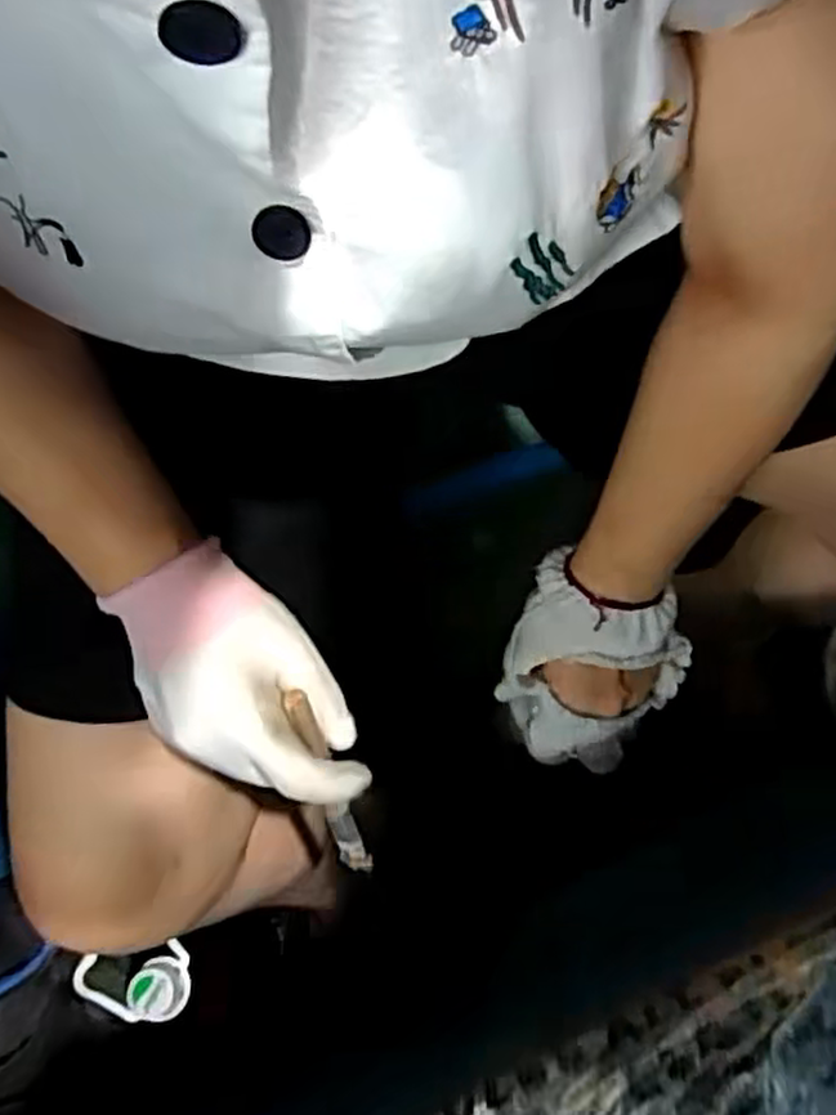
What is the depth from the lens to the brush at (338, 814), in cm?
42.7
